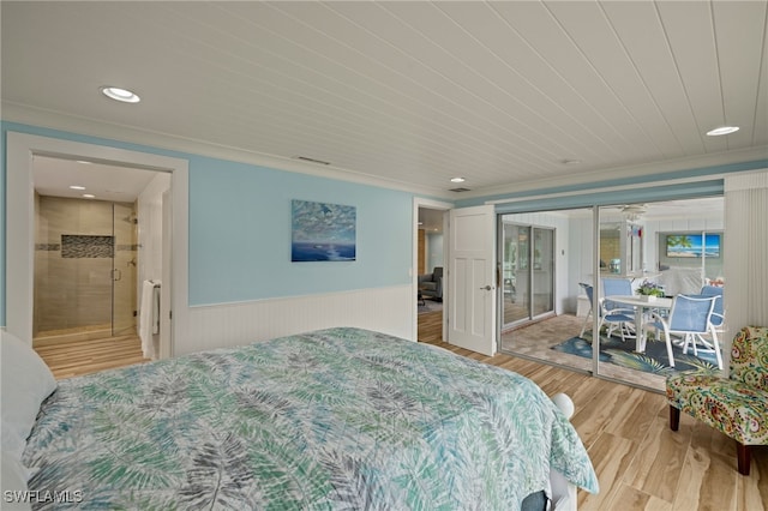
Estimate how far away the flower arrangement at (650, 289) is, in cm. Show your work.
Opposite edges: (636, 289), (664, 292)
Real size ≈ 40.2 cm
Apparent size = √((664 - 636)² + (292 - 289)²) = 28 px
Focal length ≈ 330 px
Depth = focal length × real size / apparent size = 330 × 40.2 / 28 = 473.8 cm
